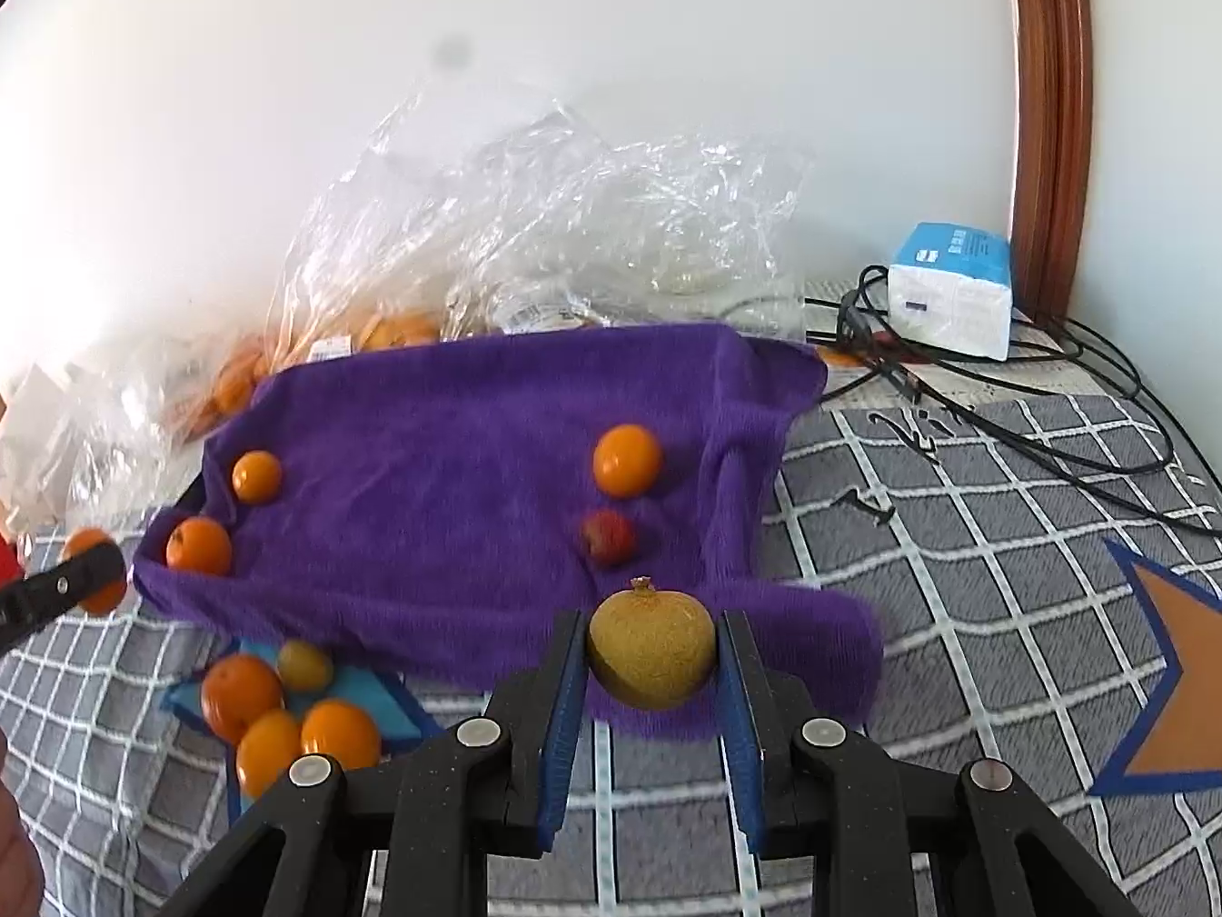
Prompt: A shout from the camera bounces off each object. Which of the orange located at (627, 453) or the yellowish fruit located at (651, 642) sends its echo back slower?
Response: The orange

Prompt: If the robot grabbed at the view's centre and missed the purple towel located at (420, 536), which way should the next attempt move, right or left?
Response: Left

